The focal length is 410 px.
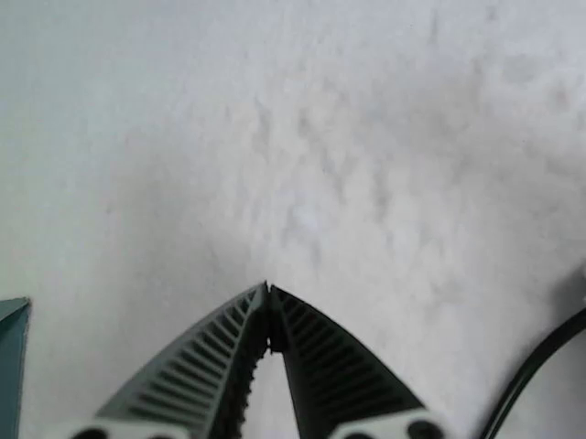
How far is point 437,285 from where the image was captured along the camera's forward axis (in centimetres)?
16.7

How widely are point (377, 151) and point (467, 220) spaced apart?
4.9cm

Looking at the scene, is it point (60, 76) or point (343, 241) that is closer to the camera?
point (343, 241)

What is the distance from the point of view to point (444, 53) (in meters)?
0.193

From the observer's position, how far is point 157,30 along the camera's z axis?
0.247m

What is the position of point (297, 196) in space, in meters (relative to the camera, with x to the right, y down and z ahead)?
(0.002, -0.011, 0.194)

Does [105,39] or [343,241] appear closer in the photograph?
[343,241]

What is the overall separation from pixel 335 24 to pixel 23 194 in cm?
19.9

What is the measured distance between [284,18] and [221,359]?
19.2 centimetres

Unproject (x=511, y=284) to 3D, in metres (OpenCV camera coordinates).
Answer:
(0.084, 0.025, 0.160)

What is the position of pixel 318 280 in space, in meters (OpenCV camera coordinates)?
(0.011, 0.026, 0.180)

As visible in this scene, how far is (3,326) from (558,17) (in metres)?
0.305

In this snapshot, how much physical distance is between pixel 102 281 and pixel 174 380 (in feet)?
0.463

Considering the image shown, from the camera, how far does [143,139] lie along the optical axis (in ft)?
0.745

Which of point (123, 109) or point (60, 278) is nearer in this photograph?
point (60, 278)

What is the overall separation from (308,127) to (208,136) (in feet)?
0.176

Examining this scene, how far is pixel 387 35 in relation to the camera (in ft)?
0.670

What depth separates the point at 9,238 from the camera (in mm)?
233

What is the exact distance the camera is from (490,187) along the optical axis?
17.2 cm

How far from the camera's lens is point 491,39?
0.189 meters

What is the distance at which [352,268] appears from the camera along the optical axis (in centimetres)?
17.8

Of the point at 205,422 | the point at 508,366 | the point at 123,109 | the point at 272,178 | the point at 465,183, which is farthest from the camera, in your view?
the point at 123,109

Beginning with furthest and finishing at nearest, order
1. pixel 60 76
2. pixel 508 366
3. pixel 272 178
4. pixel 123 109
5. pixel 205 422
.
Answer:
pixel 60 76, pixel 123 109, pixel 272 178, pixel 508 366, pixel 205 422
